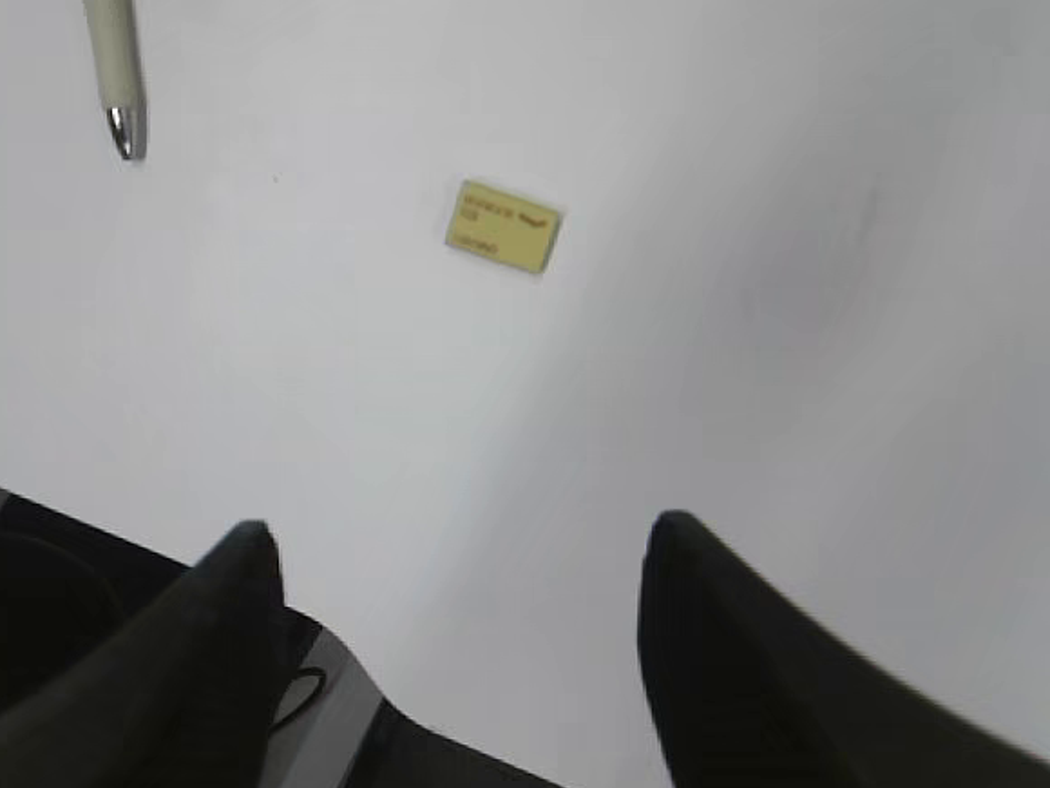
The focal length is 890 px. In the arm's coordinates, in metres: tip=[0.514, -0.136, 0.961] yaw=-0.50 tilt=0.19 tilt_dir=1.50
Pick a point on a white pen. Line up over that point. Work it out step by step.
White pen: at (111, 48)
Where the gripper would land: (499, 342)
Error right in the image ≈ -0.117 m
Error up in the image ≈ 0.090 m
Image right, in the arm's axes = (cos(yaw), sin(yaw)) = (cos(-0.50), sin(-0.50)) = (0.878, -0.479)
Image up, in the arm's axes = (-sin(yaw), cos(yaw)) = (0.479, 0.878)
Move = error right × image right + error up × image up = -0.117 × (0.878, -0.479) + 0.090 × (0.479, 0.878) = (-0.060, 0.135) m
Target = tip + move = (0.514, -0.136) + (-0.060, 0.135) = (0.454, -0.001) m
Distance to move = √((-0.060)² + 0.135²) = 0.148 m
Lined up to begin with (within 0.02 m)? 0.148 ≥ 0.02, so no
